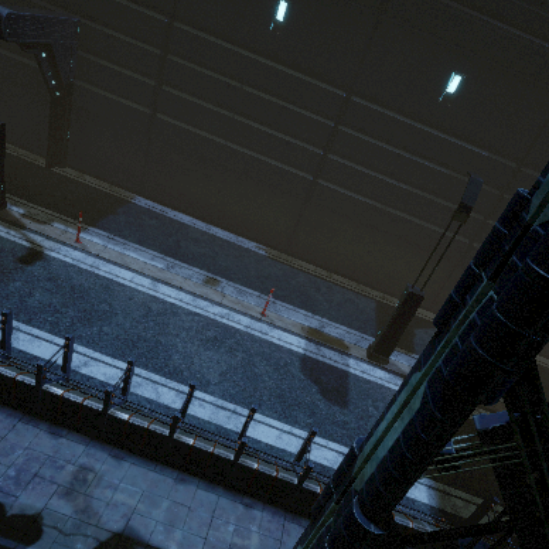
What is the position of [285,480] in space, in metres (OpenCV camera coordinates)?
(0.19, 3.64, 7.68)

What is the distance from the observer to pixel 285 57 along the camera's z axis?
14858 millimetres

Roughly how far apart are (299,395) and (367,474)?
21.9ft

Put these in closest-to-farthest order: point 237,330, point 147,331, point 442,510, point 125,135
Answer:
1. point 442,510
2. point 147,331
3. point 237,330
4. point 125,135

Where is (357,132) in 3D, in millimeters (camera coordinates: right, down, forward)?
(2737, -4604, 15285)

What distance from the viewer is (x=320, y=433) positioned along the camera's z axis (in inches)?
391

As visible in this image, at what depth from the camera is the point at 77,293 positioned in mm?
11342

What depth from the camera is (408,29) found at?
14.0m

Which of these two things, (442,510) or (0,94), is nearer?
(442,510)

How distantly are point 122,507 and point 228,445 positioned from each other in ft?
6.95

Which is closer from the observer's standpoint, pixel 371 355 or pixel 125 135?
pixel 371 355

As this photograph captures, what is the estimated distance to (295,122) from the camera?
15.4 m

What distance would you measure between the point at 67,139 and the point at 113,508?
544 inches

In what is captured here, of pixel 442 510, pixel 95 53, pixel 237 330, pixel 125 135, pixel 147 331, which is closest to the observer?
pixel 442 510

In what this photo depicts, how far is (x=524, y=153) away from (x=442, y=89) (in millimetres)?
3385

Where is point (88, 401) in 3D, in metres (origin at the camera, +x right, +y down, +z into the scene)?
(-3.23, 2.23, 7.77)

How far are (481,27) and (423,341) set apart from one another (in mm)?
9541

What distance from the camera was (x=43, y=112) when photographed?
55.6 ft

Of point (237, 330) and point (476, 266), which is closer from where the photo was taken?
point (476, 266)

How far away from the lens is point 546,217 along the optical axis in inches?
118

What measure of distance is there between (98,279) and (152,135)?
6584 mm

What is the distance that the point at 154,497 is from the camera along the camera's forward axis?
7401mm

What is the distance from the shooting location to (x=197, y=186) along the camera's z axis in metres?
17.1
